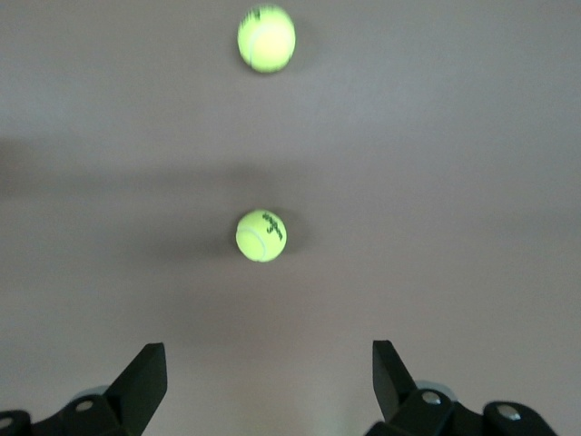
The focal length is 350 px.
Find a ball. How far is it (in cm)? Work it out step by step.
Position in the image: (267, 40)
Endpoints: (238, 38), (295, 38)
Apparent size = 295 − 238 = 57 px
Real size ≈ 6.6 cm
Depth = focal length × real size ÷ apparent size = 350 × 6.6 ÷ 57 = 40.5 cm
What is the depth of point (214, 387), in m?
0.580
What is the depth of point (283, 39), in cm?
39.6
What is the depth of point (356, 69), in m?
0.454
